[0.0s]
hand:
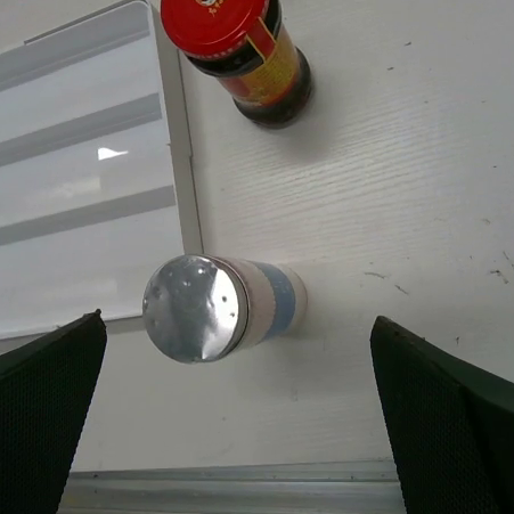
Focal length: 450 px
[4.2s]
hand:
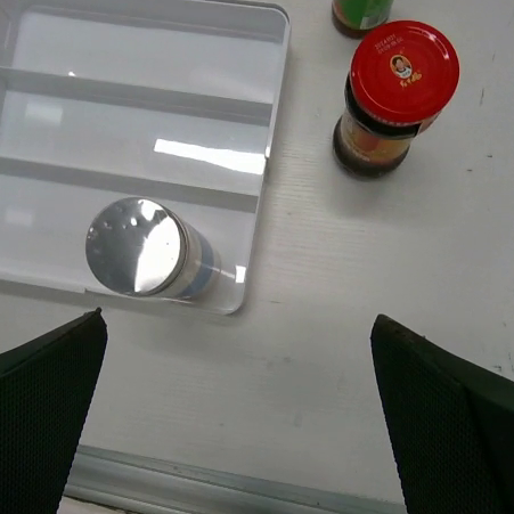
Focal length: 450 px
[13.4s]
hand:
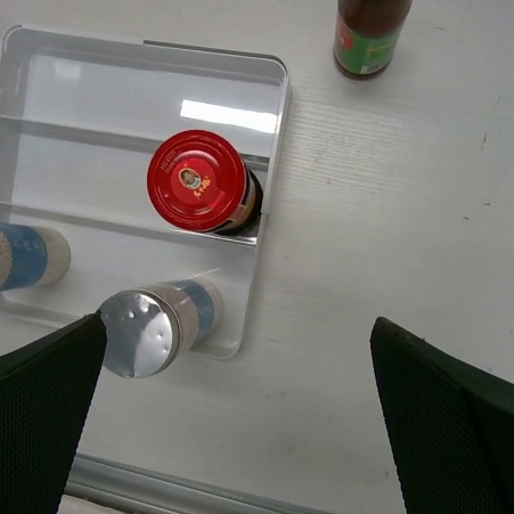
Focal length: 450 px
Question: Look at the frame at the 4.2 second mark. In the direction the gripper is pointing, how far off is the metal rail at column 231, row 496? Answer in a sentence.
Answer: The remaining forward travel before the fingers are even with the metal rail at column 231, row 496 is 14 millimeters.

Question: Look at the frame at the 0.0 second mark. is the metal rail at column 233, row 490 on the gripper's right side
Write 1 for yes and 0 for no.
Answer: 0

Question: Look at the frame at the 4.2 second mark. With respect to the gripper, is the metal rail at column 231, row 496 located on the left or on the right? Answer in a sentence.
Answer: The lateral correction needed for the metal rail at column 231, row 496 is to the left.

